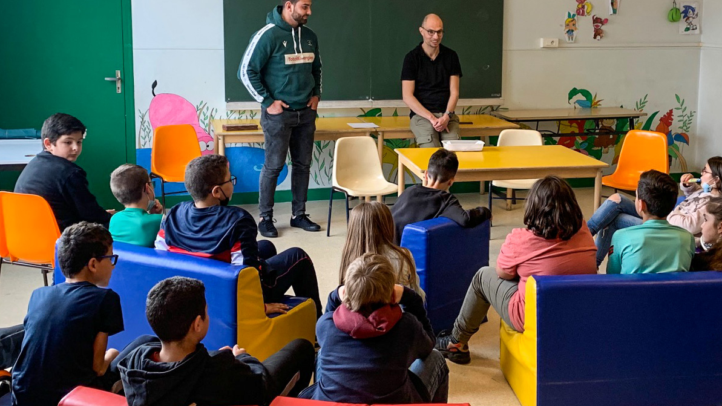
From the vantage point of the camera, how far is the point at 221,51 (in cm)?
762

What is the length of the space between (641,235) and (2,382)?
2.42 metres

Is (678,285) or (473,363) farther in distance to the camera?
(473,363)

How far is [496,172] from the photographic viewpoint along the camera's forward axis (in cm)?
575

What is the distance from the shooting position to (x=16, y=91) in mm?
7443

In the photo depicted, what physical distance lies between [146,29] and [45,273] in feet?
10.7

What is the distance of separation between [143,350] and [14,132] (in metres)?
4.64

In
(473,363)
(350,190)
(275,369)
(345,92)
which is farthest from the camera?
(345,92)

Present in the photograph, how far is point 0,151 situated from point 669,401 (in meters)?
4.53

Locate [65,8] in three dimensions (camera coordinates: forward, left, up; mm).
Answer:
(7379, 2223, 1473)

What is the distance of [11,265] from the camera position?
20.3 feet

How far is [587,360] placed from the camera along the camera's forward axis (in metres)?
3.47

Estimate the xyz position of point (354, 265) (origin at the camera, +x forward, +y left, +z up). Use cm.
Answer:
(283, 2, -19)

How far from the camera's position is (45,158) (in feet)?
15.5

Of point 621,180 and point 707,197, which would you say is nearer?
point 707,197

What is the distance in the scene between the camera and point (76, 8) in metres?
7.38

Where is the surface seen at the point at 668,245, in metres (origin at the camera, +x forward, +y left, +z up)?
(3.60, -1.20, -0.17)

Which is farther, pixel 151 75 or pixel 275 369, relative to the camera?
pixel 151 75

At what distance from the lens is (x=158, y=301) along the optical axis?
8.51 ft

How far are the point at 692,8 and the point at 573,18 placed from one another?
3.91ft

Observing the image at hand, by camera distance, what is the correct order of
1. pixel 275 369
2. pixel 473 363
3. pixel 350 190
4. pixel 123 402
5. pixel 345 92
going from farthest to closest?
pixel 345 92 > pixel 350 190 > pixel 473 363 > pixel 275 369 > pixel 123 402

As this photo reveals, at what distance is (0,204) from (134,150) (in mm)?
3185

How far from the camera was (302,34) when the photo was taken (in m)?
6.82
